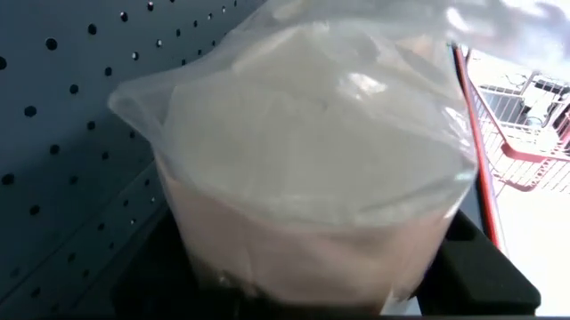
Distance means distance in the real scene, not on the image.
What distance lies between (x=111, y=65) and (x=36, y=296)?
15.0 centimetres

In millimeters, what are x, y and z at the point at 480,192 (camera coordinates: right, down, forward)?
(208, 30, 302)

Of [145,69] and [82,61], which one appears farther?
[145,69]

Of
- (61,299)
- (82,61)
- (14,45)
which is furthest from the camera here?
(61,299)

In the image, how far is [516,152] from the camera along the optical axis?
705 mm

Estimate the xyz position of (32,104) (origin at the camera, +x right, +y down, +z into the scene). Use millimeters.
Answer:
(-125, -30, 144)

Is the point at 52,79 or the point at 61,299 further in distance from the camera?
the point at 61,299

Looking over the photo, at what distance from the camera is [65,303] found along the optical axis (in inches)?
7.87

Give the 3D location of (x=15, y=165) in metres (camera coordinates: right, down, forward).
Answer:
(-0.134, 0.001, 0.145)

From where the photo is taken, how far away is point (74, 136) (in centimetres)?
16.9

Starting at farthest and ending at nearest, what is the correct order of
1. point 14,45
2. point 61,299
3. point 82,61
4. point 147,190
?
point 147,190 → point 61,299 → point 82,61 → point 14,45

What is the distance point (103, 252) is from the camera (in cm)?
21.8

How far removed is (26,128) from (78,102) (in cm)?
3.0

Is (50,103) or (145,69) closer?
(50,103)

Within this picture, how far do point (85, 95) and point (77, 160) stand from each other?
1.55 inches

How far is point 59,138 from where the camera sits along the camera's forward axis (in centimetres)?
16.1

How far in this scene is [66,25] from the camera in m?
0.150

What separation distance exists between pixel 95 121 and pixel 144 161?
5.7 cm

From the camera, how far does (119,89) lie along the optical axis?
7.46 inches

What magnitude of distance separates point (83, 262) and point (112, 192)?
0.172 feet

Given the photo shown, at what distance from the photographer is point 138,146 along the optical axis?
220mm

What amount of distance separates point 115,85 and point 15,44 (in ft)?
0.184

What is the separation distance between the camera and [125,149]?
20.8 centimetres
